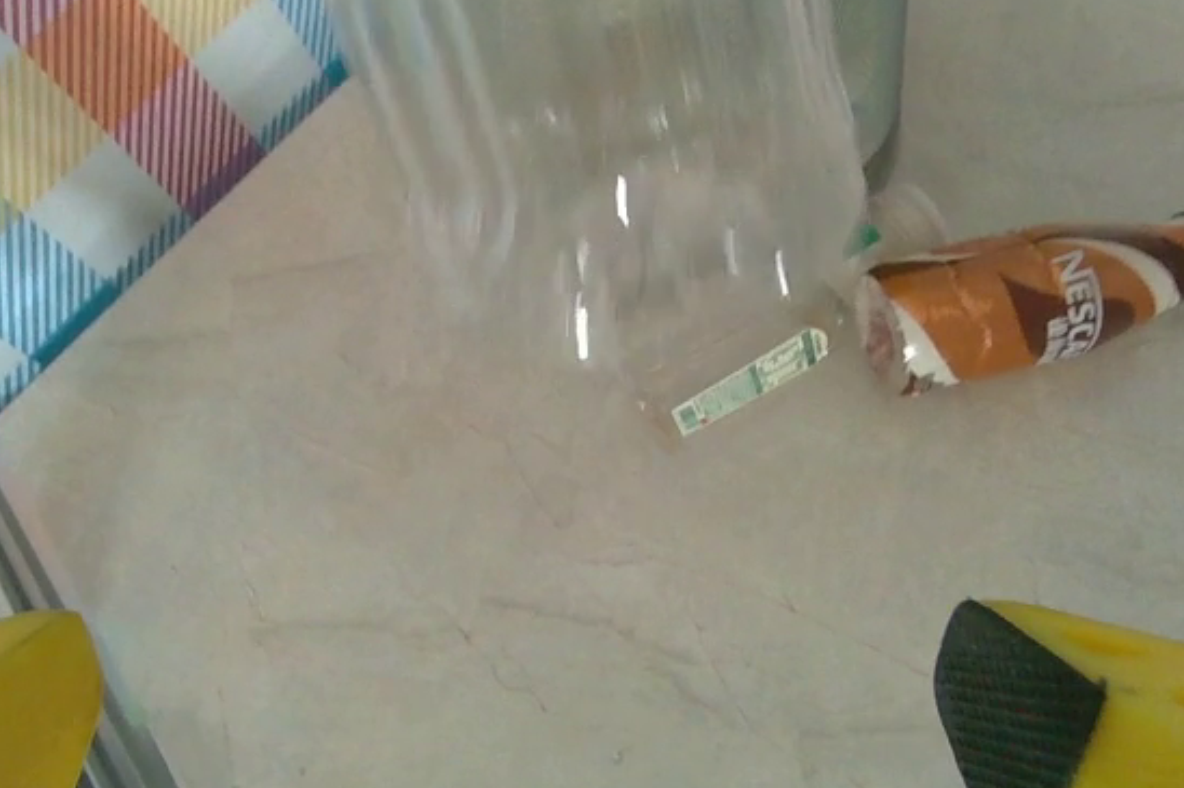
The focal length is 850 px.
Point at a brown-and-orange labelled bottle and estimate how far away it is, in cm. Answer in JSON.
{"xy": [997, 305], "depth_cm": 32.7}
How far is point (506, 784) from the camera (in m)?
0.355
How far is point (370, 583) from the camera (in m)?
0.434
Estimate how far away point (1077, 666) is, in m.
0.072
